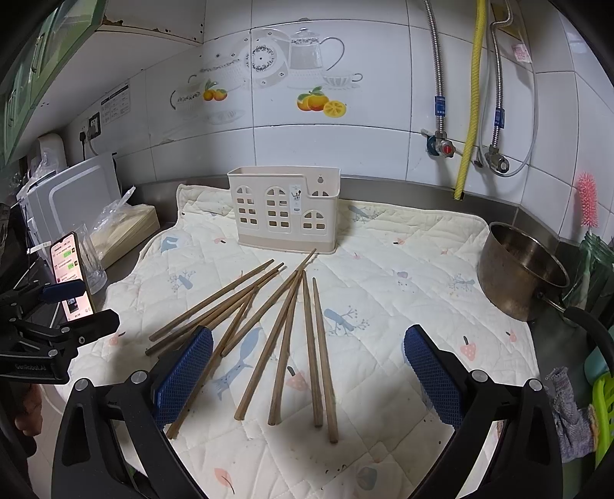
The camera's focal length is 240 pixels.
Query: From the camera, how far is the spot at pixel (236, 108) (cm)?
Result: 42.8 cm or so.
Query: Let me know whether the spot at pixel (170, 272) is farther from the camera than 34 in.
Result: No.
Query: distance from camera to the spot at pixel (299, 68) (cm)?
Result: 36.1 cm, roughly.
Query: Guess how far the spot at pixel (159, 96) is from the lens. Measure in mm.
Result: About 417 mm from the camera.
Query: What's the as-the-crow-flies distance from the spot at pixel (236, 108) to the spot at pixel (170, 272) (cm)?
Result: About 37.5 cm apart.
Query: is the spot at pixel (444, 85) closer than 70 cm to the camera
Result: Yes.
